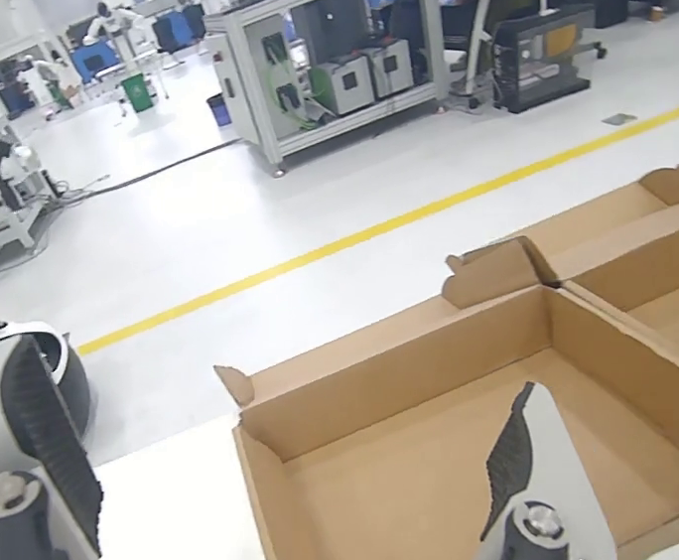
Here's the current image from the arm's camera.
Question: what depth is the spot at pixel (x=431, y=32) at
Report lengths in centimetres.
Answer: 329.0 centimetres

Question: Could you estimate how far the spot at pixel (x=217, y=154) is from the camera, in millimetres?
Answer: 3938 millimetres

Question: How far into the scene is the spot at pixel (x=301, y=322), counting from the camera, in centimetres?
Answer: 185.7 centimetres

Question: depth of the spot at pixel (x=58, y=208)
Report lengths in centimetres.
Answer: 398.1 centimetres

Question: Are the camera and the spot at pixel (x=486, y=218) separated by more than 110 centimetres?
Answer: yes

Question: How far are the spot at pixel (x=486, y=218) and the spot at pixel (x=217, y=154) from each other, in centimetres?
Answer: 251.0 centimetres

